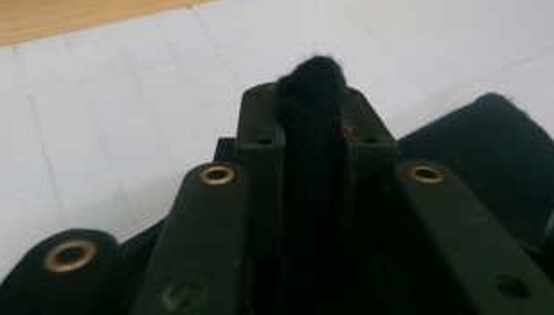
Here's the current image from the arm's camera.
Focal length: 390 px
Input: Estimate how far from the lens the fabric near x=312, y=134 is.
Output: About 3.6 inches.
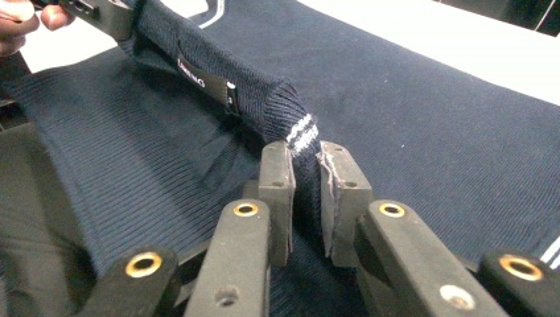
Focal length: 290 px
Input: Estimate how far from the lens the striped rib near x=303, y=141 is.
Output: About 4.3 inches.
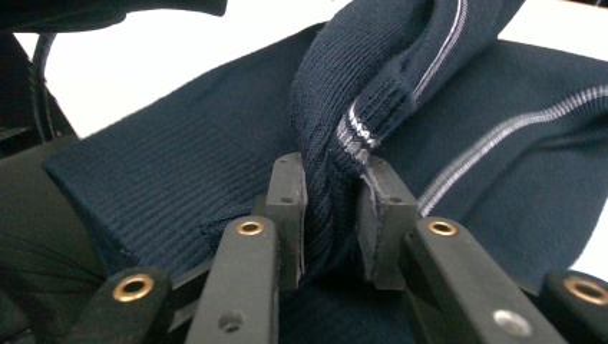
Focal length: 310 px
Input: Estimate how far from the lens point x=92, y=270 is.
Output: About 8.7 inches.
